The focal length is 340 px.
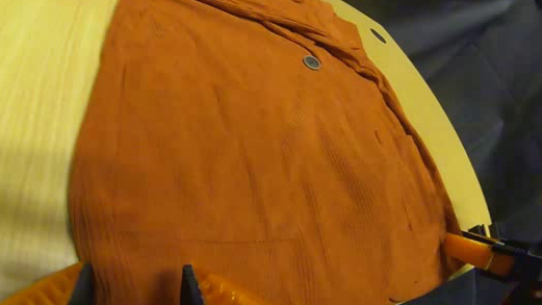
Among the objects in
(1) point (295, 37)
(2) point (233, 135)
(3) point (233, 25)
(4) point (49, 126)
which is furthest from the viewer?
(1) point (295, 37)

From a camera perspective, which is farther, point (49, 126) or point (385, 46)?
point (385, 46)

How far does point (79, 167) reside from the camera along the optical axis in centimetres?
14.3

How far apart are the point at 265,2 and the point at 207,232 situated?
32.6 centimetres

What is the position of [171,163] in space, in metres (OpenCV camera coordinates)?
(-0.055, 0.007, 0.178)

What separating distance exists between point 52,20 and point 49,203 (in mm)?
162

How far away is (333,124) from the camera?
311 mm

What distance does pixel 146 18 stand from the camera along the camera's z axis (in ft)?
0.784

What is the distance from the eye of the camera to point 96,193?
0.141 metres

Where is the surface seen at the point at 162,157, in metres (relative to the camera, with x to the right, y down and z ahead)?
(-0.060, 0.003, 0.178)

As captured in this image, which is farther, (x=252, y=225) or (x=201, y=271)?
(x=252, y=225)

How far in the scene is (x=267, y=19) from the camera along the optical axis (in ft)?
1.163

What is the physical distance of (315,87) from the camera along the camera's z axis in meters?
0.333

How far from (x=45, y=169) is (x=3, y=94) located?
0.059 meters

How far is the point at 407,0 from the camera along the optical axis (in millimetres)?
834

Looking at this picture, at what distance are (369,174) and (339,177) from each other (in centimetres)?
4.7

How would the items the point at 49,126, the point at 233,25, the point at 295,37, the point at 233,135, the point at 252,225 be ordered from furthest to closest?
1. the point at 295,37
2. the point at 233,25
3. the point at 233,135
4. the point at 252,225
5. the point at 49,126

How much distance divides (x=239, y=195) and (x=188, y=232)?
0.045m

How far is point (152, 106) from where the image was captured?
0.193m

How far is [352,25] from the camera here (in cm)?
55.8

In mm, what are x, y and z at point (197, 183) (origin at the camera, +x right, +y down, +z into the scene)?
(-41, 20, 182)

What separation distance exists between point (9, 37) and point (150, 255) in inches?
7.12

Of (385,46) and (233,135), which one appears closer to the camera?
(233,135)
